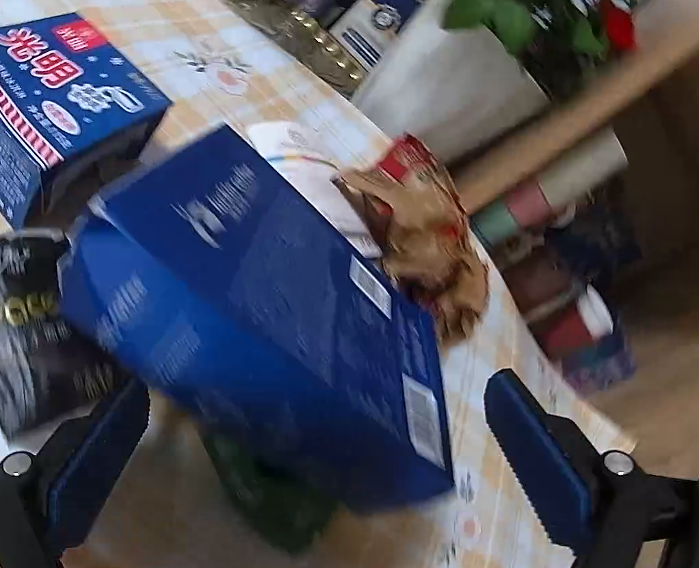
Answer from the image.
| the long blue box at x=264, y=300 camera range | 123mm |
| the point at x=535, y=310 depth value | 518mm |
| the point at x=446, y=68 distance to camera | 351mm |
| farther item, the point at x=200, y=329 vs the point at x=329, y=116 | The point at x=329, y=116 |
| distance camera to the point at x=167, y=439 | 139mm |
